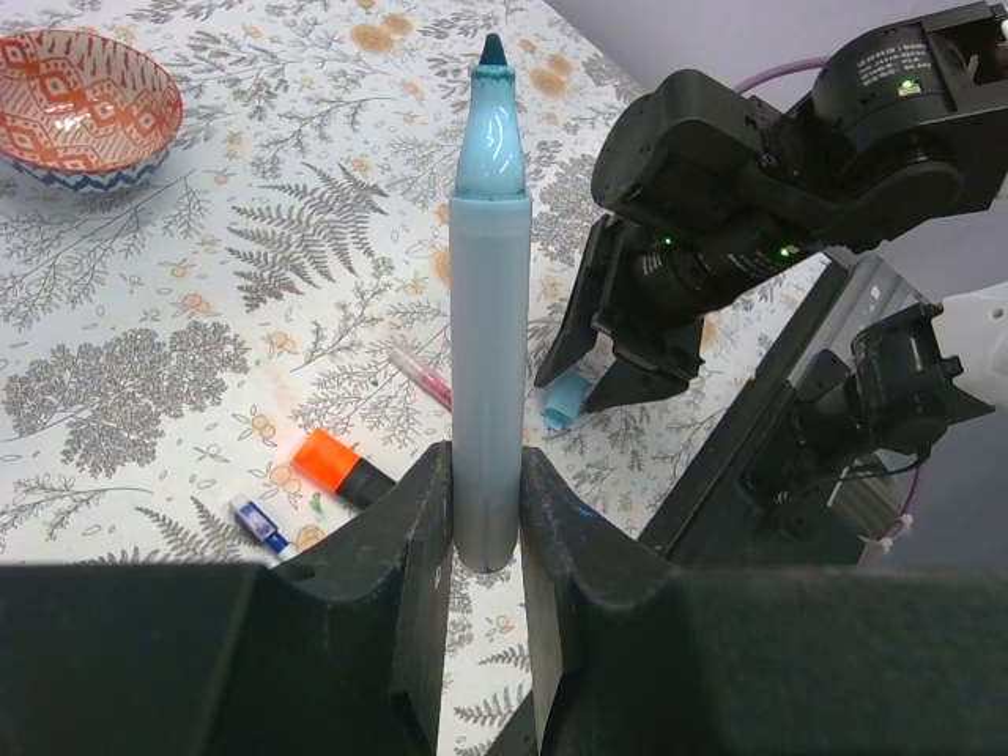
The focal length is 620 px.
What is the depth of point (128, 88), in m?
0.419
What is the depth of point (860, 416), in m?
0.468
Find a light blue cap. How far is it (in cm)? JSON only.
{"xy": [564, 394], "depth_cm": 44.5}
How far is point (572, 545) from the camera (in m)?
0.085
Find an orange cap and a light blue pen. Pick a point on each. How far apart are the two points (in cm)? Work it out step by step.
Orange cap: at (323, 457), depth ≈ 36.9 cm
Light blue pen: at (492, 205), depth ≈ 10.0 cm
Offset across the image ≈ 12.4 cm
Depth offset = 36.9 − 10.0 = 26.9 cm
Total distance = √(offset across the image² + depth offset²) = √(12.4² + 26.9²) = 29.6 cm
